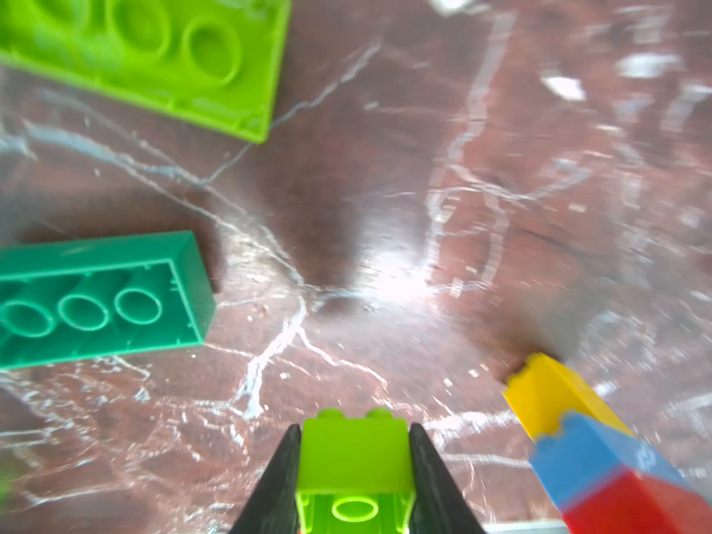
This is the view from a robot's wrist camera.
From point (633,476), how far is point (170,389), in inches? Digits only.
7.5
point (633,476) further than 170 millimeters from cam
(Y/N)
N.
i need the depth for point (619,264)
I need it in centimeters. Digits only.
14.6
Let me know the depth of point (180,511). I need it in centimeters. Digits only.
19.0
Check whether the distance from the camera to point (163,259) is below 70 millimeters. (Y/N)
N.
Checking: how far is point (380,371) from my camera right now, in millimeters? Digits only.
156
